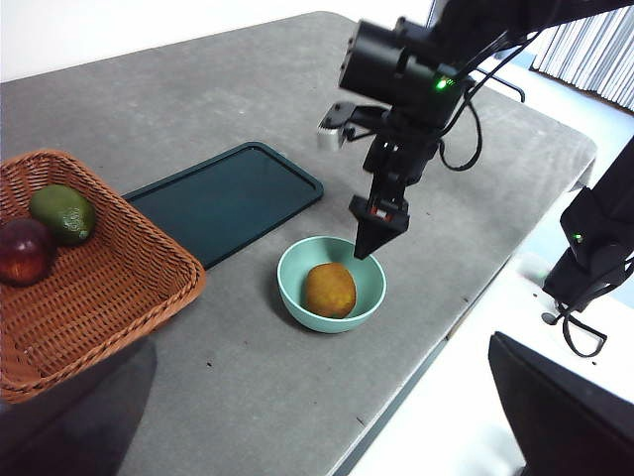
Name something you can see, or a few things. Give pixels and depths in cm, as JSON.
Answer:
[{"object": "green fruit", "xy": [60, 213], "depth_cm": 48.1}, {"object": "dark red fruit", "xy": [23, 249], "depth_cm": 43.8}]

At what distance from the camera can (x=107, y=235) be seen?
1.700ft

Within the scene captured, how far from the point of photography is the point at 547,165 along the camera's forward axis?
0.846 meters

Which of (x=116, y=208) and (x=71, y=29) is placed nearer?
(x=116, y=208)

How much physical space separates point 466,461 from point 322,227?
0.329 m

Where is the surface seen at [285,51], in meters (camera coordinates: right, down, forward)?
(-0.087, -0.421, 1.014)

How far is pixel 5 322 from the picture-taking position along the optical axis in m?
0.436

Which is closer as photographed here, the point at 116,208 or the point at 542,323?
the point at 116,208

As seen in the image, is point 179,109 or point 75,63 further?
point 75,63

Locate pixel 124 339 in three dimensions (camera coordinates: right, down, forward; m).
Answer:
(-0.174, 0.088, 0.392)

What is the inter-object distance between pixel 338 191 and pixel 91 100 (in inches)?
17.32

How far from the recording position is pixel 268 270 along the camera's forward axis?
554 mm

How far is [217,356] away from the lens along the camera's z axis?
46.0 centimetres

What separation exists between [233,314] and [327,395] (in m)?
0.136

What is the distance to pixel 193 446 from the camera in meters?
0.396

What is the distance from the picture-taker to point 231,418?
418 mm

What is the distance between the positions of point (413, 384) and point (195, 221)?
33.6cm

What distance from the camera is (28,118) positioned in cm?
68.6
